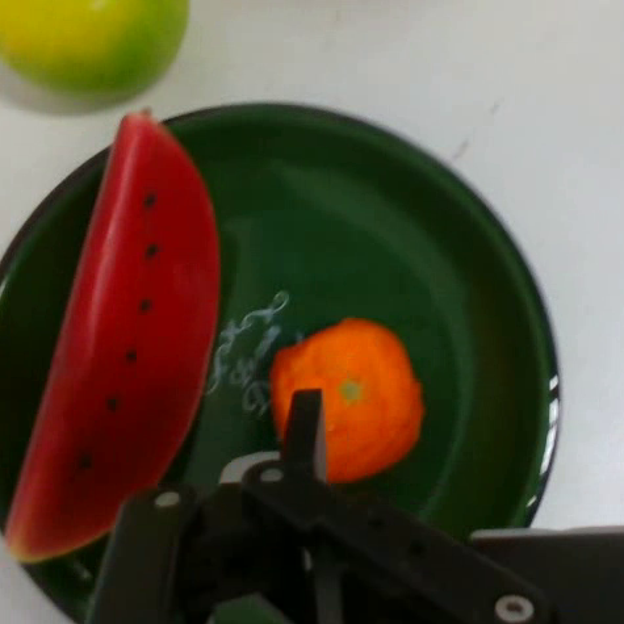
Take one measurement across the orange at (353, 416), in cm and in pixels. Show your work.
True size: about 5.3 cm
Opposite edges: (315, 335), (380, 471)
Size in the image = sqrt((380 - 315)^2 + (471 - 335)^2) = 151 px
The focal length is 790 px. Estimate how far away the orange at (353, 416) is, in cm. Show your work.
Distance from the camera = focal length * true size / size in the image = 790 * 5.3 / 151 = 27.7 cm
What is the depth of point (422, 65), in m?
0.34
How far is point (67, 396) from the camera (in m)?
0.24
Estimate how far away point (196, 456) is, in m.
0.31
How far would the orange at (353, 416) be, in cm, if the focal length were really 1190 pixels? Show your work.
Distance from the camera = focal length * true size / size in the image = 1190 * 5.3 / 151 = 41.8 cm
